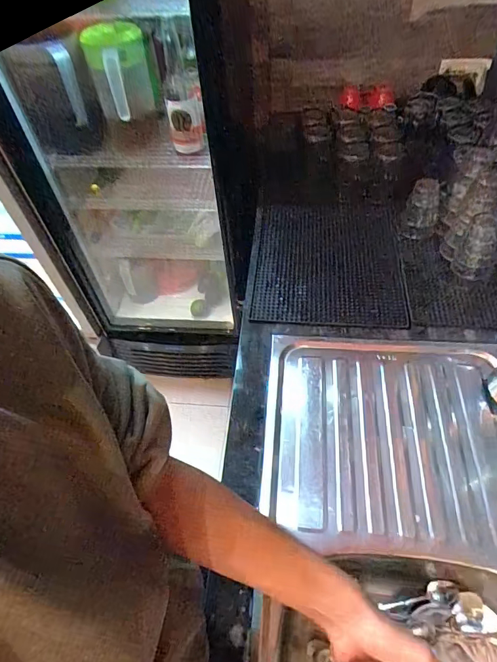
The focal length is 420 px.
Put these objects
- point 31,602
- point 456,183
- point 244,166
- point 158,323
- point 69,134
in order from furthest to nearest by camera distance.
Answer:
point 158,323 > point 244,166 > point 69,134 > point 456,183 > point 31,602

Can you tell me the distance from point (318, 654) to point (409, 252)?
0.77 meters

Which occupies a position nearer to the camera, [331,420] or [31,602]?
[31,602]

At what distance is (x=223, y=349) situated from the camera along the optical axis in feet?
4.85

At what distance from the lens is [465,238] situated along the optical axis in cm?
79.1

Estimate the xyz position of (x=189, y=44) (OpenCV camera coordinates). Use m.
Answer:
(-0.115, -0.563, 0.817)

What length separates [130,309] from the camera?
1552 millimetres

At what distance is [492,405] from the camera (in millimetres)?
682

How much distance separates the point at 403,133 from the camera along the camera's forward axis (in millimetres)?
1081

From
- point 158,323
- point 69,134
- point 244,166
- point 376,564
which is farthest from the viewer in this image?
point 158,323

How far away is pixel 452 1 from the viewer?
3.733ft

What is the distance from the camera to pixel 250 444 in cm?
64.4

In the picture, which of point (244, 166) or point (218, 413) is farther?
point (218, 413)

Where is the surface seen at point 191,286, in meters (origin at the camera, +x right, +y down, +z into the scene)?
(-0.210, -0.166, 1.539)

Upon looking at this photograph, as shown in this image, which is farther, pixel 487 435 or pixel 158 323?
pixel 158 323

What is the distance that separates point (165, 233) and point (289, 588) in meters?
1.06

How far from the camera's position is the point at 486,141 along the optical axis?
0.89 meters

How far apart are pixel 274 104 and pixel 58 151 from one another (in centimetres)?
69.5

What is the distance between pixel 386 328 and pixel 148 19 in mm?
770

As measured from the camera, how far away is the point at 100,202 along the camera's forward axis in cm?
113.8

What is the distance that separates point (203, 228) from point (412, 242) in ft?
1.98

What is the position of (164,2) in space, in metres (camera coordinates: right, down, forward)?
(-0.155, -0.608, 0.769)

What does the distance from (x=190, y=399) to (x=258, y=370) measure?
3.350 feet
